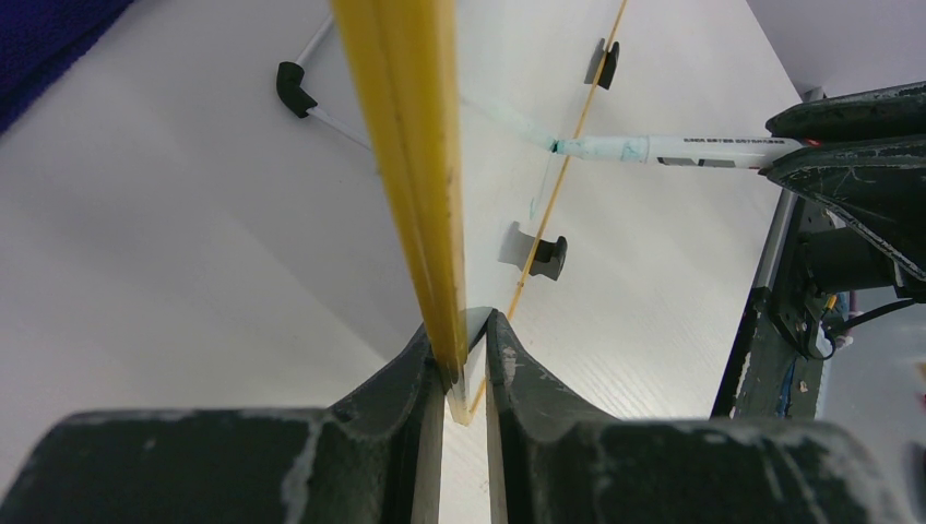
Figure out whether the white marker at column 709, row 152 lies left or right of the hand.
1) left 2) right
2

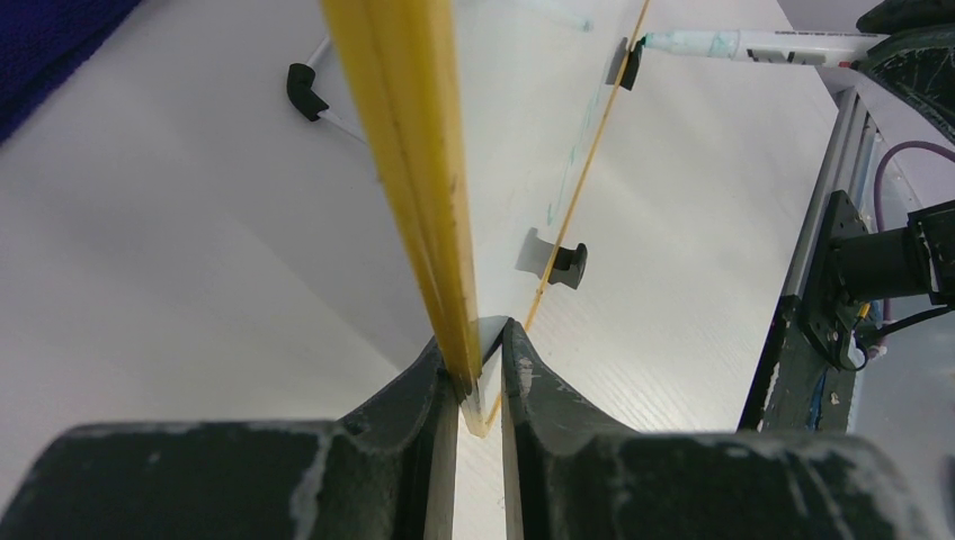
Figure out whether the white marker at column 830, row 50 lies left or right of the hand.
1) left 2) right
2

